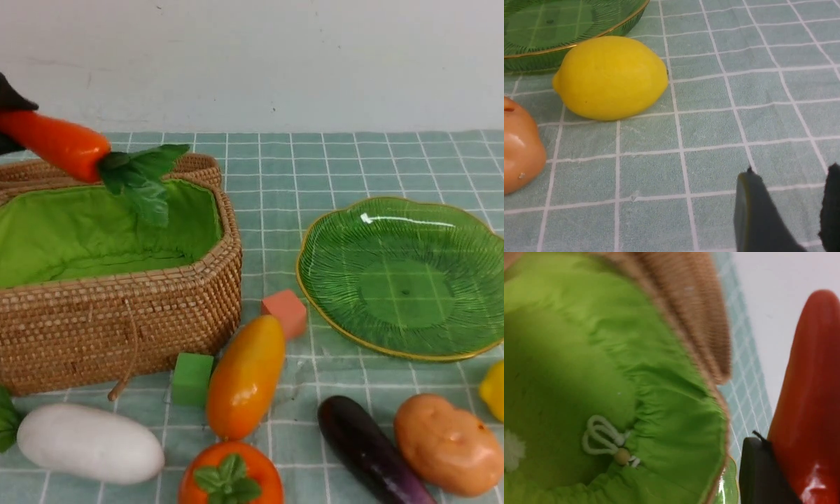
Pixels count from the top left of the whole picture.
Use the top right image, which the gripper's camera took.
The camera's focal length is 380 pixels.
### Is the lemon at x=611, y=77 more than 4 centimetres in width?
yes

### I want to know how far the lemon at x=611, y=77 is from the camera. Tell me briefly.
That's 27.4 centimetres.

